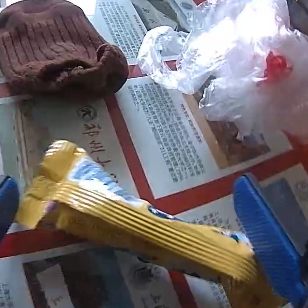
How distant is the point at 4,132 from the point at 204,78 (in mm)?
104

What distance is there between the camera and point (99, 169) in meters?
0.113

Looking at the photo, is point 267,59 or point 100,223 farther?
point 267,59

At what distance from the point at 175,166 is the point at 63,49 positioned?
0.282 ft

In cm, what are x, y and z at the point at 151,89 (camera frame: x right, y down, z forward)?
(-0.1, -3.7, 17.0)

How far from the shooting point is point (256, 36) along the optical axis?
0.410 ft

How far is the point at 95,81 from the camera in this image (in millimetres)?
138

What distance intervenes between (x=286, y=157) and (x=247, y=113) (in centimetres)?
5.5

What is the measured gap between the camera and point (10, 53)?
0.461ft

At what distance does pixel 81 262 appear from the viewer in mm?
118

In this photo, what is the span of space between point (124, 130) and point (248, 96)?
6.5cm

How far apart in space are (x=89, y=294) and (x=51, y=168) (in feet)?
0.181

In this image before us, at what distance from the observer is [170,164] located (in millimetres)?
150

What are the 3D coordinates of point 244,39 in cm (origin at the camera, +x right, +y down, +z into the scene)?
(4.4, -5.2, 12.8)

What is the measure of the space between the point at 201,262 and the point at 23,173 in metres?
0.086

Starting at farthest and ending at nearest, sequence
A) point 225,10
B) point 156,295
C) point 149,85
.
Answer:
point 149,85 > point 225,10 > point 156,295

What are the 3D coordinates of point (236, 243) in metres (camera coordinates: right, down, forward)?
(0.030, 0.033, 0.101)

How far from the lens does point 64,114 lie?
0.147 metres

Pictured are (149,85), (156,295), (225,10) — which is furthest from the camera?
(149,85)

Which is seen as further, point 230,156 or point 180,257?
point 230,156

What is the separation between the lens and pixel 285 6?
134 mm

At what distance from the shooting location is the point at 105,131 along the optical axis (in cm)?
14.9

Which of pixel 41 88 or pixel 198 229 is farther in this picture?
pixel 41 88
